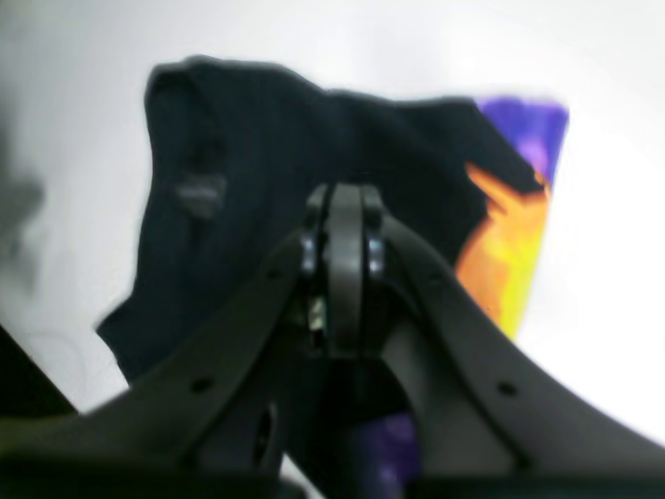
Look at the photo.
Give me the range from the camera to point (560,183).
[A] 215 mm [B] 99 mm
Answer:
[A]
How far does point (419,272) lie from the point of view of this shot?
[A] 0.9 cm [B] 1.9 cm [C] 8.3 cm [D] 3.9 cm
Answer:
[C]
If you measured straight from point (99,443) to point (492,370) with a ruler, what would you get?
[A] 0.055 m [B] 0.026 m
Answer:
[A]
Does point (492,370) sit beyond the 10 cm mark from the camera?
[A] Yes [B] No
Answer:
[B]
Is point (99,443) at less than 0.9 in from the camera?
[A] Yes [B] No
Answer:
[B]
